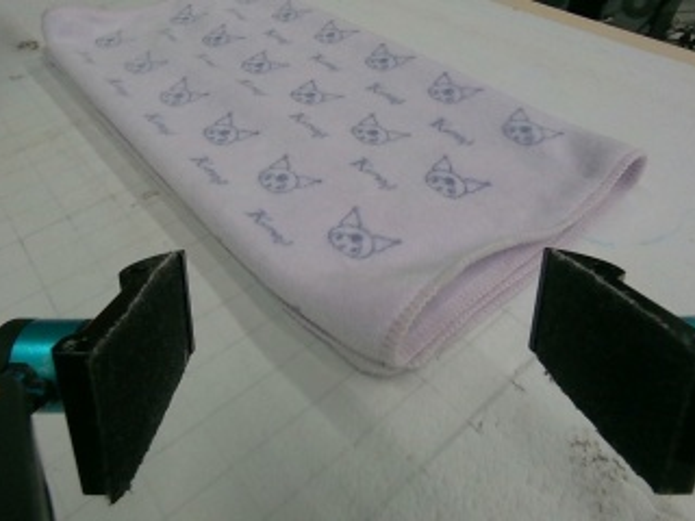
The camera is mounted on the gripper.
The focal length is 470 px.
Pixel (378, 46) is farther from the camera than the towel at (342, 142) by 6.7 cm.
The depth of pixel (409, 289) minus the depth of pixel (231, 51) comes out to -15.6 cm.
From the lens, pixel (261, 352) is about 17.6 cm away.
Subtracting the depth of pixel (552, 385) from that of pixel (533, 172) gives 6.7 cm.
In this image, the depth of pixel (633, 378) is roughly 7.9 cm.
